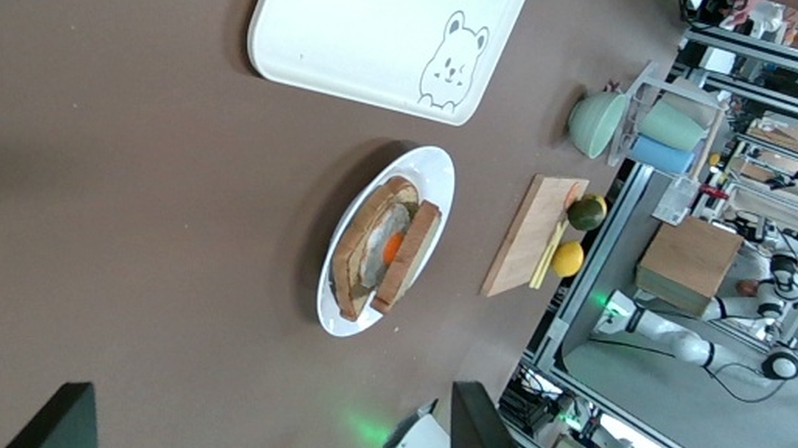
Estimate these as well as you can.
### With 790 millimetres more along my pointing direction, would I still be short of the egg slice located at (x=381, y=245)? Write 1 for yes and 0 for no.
0

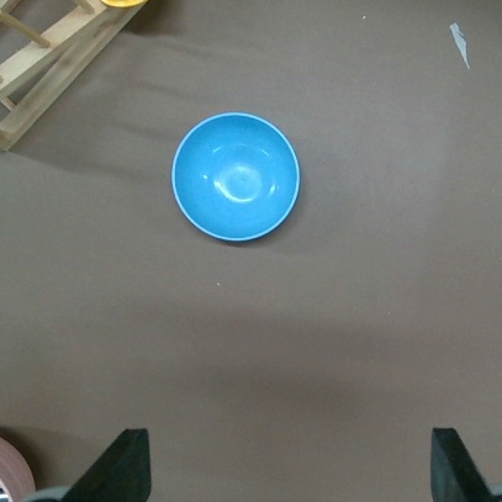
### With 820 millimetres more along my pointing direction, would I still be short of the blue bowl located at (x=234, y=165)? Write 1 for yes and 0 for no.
0

